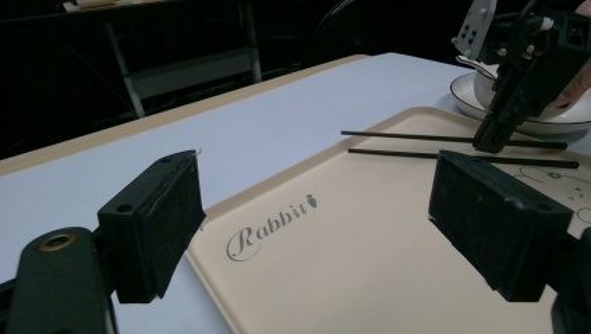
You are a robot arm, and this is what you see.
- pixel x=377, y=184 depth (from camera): 32.0 cm.
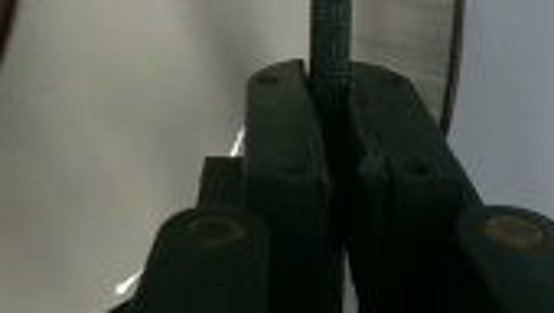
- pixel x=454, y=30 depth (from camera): 9.5 cm.
